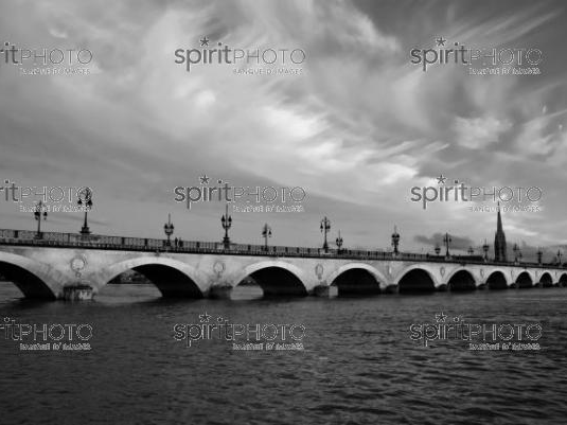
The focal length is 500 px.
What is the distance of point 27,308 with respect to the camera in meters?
30.5

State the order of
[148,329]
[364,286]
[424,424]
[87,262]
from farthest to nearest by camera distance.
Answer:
[364,286] → [87,262] → [148,329] → [424,424]

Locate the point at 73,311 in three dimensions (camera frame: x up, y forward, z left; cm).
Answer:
(-576, 2863, 1224)

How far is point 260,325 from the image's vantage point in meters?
25.1

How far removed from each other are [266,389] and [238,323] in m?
13.7

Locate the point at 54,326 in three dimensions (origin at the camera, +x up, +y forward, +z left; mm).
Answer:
(-5164, 22083, 10310)

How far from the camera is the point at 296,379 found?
13.4 meters

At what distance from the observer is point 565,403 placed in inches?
458

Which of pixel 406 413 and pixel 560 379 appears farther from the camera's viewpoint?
pixel 560 379

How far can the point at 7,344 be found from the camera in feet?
58.1

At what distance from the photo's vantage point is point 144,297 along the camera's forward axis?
54.4 m

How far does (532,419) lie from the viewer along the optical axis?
10430 mm

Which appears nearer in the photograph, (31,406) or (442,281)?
(31,406)

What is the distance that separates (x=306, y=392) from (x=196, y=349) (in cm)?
667

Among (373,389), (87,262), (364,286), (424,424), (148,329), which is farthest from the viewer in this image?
(364,286)

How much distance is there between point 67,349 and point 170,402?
7860 mm

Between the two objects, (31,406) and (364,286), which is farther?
(364,286)

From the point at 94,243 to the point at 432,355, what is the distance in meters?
27.9

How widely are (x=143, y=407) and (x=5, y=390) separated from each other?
3.71 m

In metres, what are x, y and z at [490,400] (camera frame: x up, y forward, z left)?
(-4.45, 11.85, -4.89)

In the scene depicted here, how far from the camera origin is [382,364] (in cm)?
1581

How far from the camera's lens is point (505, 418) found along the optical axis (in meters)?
10.5

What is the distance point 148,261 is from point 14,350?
76.4 feet
